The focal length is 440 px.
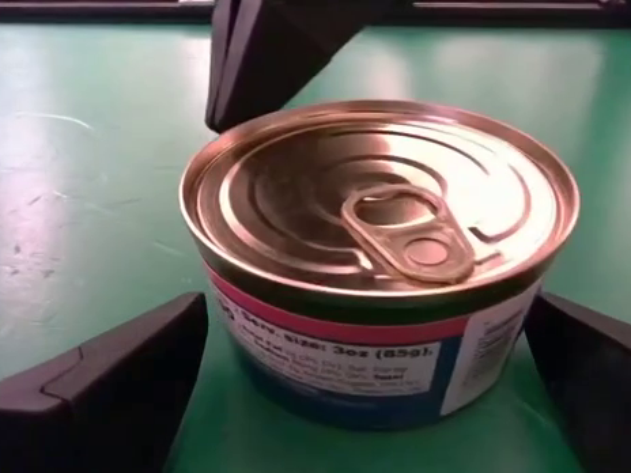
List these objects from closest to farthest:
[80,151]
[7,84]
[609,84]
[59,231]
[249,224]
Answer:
[249,224] < [59,231] < [80,151] < [609,84] < [7,84]

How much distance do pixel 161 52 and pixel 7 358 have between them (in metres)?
0.322

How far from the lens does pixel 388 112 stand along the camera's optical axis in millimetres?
118

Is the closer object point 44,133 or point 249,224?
point 249,224

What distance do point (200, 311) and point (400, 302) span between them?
0.054 m

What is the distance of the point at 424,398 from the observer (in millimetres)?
88

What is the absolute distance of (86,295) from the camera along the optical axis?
136 mm

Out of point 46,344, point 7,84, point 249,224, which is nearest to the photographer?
point 249,224

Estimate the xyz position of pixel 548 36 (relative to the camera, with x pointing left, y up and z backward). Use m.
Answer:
(-0.204, 0.176, -0.375)

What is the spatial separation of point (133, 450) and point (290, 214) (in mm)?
50

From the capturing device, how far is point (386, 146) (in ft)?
0.354

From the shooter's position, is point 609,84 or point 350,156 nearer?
point 350,156

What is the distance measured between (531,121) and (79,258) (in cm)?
22.2

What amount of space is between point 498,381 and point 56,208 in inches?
6.73

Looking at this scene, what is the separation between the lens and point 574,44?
0.352m

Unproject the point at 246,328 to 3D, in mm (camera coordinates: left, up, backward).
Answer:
(14, -18, -88)

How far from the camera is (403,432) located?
96mm

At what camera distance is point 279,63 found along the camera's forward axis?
133mm

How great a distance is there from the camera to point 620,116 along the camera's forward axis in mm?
232

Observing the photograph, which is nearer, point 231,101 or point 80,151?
point 231,101

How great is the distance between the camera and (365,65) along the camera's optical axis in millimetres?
328

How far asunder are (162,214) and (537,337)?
0.136 metres

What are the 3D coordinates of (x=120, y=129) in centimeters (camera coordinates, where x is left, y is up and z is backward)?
(10.5, 5.8, -24.0)
